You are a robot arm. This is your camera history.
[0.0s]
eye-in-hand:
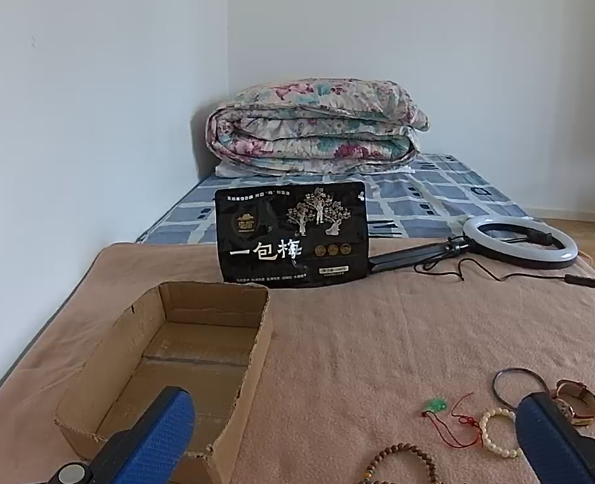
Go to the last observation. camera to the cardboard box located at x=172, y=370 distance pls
Approximately 16.8 in

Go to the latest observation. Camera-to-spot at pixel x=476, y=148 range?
Approximately 67.5 in

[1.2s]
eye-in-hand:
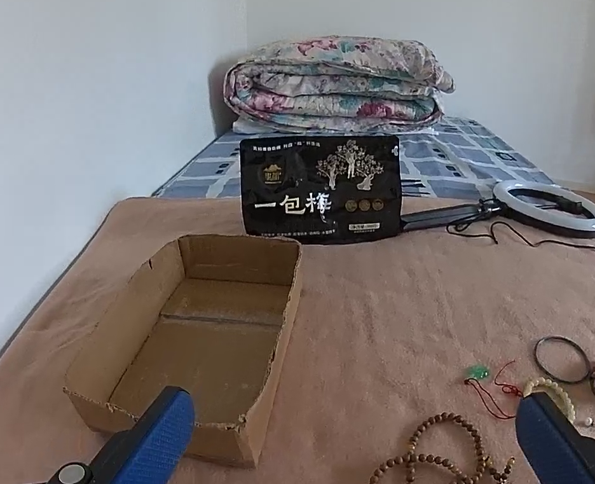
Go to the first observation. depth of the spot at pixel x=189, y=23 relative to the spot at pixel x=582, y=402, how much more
Approximately 32.0 in

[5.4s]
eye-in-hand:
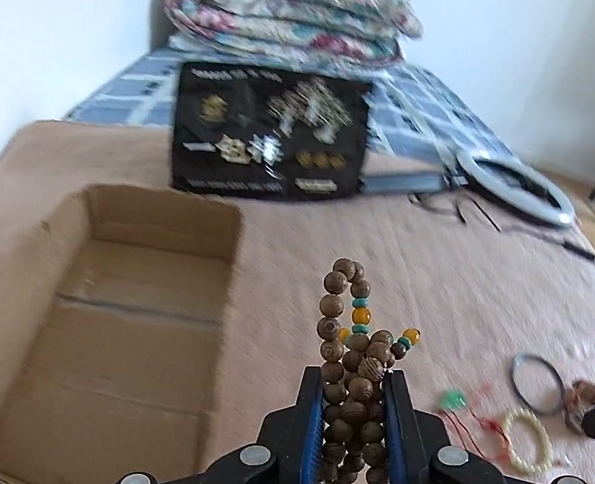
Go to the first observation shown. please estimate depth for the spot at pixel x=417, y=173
Approximately 53.8 in

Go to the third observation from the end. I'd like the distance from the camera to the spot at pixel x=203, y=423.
Approximately 13.8 in

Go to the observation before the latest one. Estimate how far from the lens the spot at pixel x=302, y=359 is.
Approximately 14.7 in

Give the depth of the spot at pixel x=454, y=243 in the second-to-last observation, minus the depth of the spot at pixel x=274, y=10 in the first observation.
-38.5 in

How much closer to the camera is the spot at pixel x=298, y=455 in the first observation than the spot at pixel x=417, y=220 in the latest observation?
6.9 in

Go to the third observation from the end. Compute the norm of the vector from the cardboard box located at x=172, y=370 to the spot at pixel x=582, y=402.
Approximately 18.8 in

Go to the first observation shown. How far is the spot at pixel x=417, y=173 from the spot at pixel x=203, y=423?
Approximately 48.2 in

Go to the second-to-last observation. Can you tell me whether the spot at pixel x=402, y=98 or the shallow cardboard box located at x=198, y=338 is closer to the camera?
The shallow cardboard box located at x=198, y=338

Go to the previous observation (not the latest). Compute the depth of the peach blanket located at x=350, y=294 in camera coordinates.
Approximately 18.2 in

